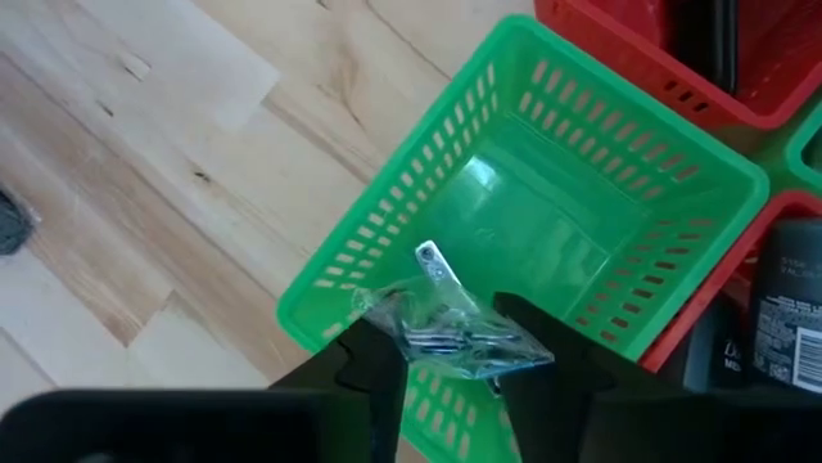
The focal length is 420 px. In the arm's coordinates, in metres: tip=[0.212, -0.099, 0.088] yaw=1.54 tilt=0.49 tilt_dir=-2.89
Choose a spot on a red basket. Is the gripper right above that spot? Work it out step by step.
Red basket: pixel (794, 203)
Spot straight below the gripper: (451, 303)
Error right in the image ≈ 0.113 m
Error up in the image ≈ 0.031 m
Image right, in the arm's axes = (cos(yaw), sin(yaw)) = (cos(1.54), sin(1.54)) = (0.031, 1.000)
Image up, in the arm's axes = (-sin(yaw), cos(yaw)) = (-1.000, 0.031)
Move = error right × image right + error up × image up = 0.113 × (0.031, 1.000) + 0.031 × (-1.000, 0.031) = (-0.027, 0.114) m
New position = tip + move = (0.212, -0.099) + (-0.027, 0.114) = (0.185, 0.015) m
Length of the move = √((-0.027)² + 0.114²) = 0.117 m
Lined up (within 0.02 m)? 0.117 ≥ 0.02, so no
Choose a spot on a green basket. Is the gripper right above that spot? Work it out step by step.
Green basket: pixel (581, 201)
Spot straight below the gripper: (451, 303)
Error right in the image ≈ 0.059 m
Error up in the image ≈ 0.044 m
Image right, in the arm's axes = (cos(yaw), sin(yaw)) = (cos(1.54), sin(1.54)) = (0.031, 1.000)
Image up, in the arm's axes = (-sin(yaw), cos(yaw)) = (-1.000, 0.031)
Move = error right × image right + error up × image up = 0.059 × (0.031, 1.000) + 0.044 × (-1.000, 0.031) = (-0.042, 0.060) m
New position = tip + move = (0.212, -0.099) + (-0.042, 0.060) = (0.170, -0.039) m
Length of the move = √((-0.042)² + 0.060²) = 0.073 m
Lined up (within 0.02 m)? 0.073 ≥ 0.02, so no
